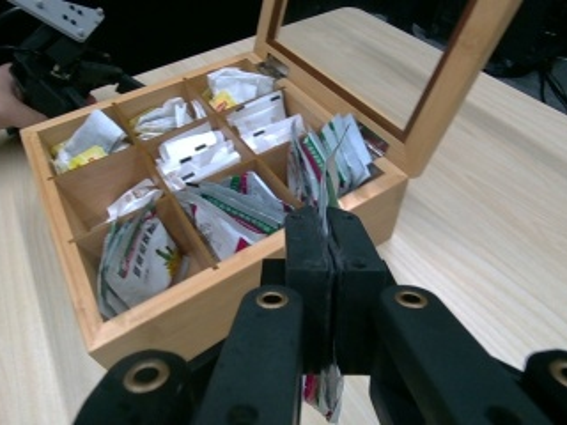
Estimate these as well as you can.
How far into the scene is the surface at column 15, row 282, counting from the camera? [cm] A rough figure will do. 32 cm.
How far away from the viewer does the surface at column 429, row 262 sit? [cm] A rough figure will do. Somewhere near 32 cm.
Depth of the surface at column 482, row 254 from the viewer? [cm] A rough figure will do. 32 cm.
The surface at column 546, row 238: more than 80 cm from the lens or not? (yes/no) no
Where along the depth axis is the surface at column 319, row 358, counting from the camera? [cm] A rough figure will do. Somewhere near 8 cm.
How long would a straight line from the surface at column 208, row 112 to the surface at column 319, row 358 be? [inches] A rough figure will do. Roughly 12 in in a straight line.
